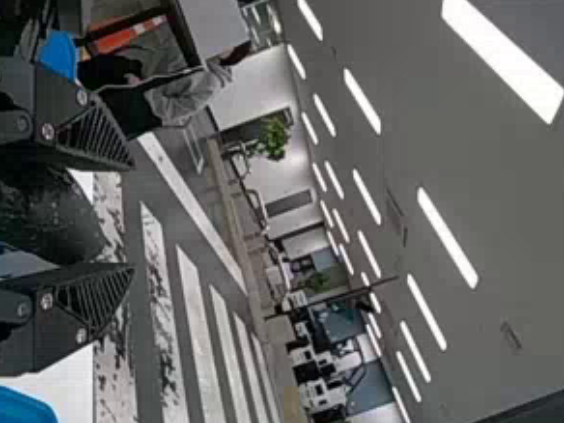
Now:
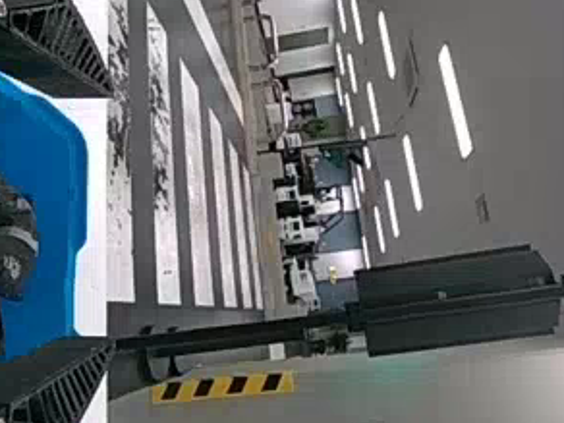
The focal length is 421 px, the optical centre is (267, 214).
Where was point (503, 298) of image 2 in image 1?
out of view
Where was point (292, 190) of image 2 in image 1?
[307, 350]
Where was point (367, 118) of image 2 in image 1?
[366, 264]
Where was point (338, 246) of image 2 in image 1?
[369, 403]
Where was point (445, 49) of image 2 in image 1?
[421, 190]
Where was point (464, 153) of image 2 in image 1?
[471, 283]
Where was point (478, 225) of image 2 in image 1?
[511, 354]
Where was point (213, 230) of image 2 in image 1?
[230, 416]
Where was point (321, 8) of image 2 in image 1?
[300, 175]
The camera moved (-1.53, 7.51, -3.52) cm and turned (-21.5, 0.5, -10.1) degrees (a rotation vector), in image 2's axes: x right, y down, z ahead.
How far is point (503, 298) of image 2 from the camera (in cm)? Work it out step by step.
Same point in image 1: out of view, so can't triangulate
Depth: about 149.2 cm
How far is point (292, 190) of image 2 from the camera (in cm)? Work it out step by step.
Same point in image 1: (307, 350)
Lens distortion: small
Without the rotation = (307, 350) rotated by (21.5, -0.5, 10.1) degrees = (292, 193)
Parallax in y = 193 - 190 = 3 px, too small to triangulate
Depth: about 962.3 cm
